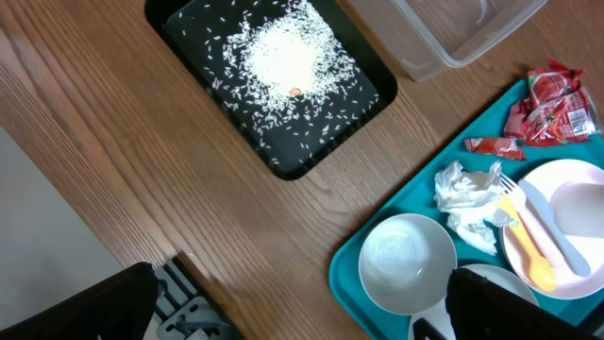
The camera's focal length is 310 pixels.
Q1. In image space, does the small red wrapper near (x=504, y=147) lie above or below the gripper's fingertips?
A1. above

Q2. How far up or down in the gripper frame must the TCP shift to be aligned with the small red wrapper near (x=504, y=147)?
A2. 7.5 cm down

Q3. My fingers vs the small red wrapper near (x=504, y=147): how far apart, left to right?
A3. 26.2 cm to the right

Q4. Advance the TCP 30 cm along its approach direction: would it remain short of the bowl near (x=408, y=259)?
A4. no

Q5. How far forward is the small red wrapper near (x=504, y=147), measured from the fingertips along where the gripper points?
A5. around 29.8 cm

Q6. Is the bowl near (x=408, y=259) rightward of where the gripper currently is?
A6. yes

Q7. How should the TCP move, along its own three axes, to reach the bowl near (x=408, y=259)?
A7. 13.8 cm to the right, 20.8 cm down, 23.8 cm forward

